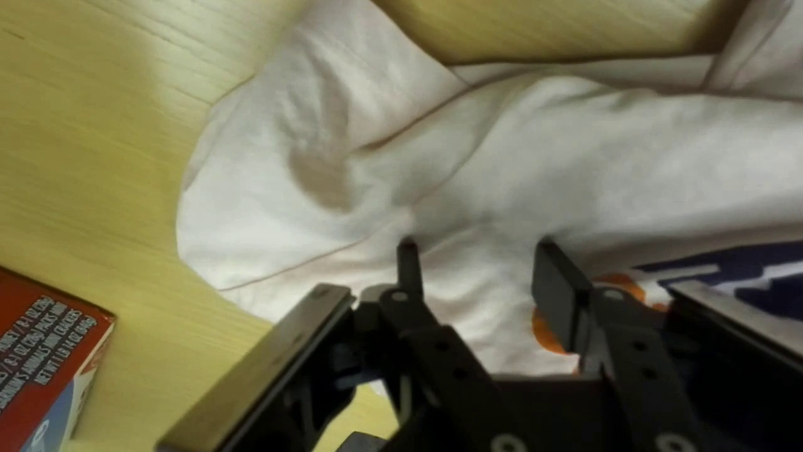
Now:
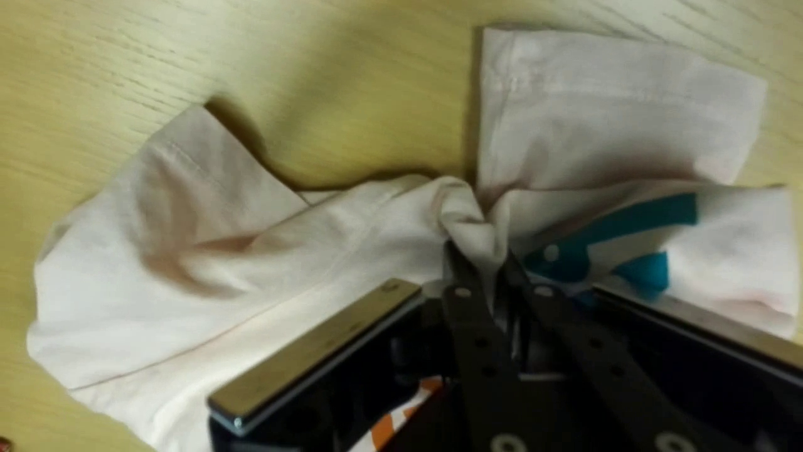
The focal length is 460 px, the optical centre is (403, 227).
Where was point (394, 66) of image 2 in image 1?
out of view
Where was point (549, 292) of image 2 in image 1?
on the gripper
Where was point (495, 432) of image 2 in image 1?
on the gripper
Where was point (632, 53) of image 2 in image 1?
out of view
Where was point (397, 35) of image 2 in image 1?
out of view
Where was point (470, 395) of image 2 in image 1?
on the gripper
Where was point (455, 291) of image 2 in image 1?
on the gripper
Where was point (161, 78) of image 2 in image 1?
out of view
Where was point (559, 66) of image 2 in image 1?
out of view
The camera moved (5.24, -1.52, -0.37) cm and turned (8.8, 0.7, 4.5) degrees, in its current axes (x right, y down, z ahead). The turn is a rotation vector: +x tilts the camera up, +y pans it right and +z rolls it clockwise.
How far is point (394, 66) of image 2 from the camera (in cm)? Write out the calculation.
In image 1: out of view, so can't triangulate
Depth: about 16.0 cm
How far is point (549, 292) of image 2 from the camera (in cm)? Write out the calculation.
In image 1: it moves with the camera, so can't triangulate
Depth: about 12.8 cm
